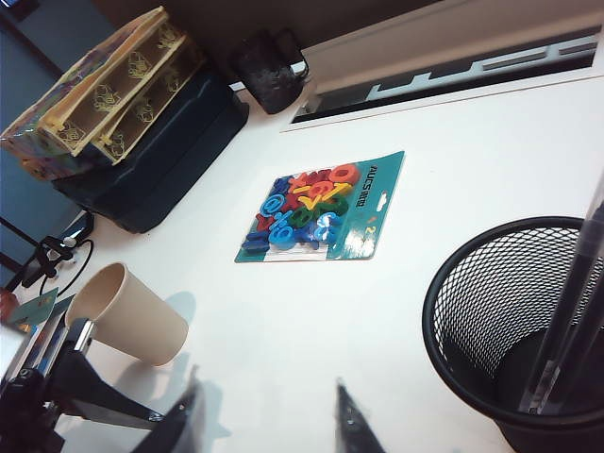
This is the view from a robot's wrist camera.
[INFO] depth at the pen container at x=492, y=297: 22 cm
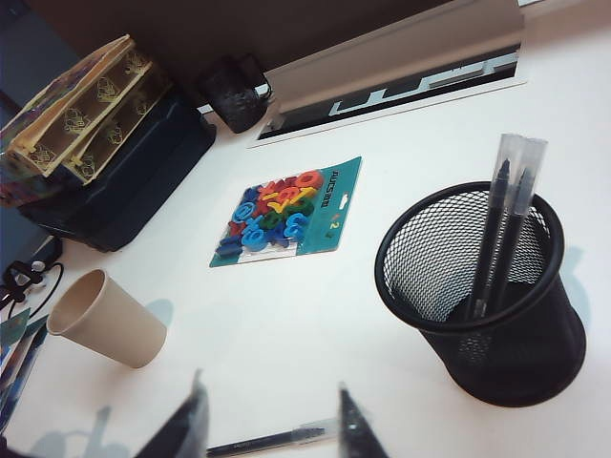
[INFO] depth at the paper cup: 40 cm
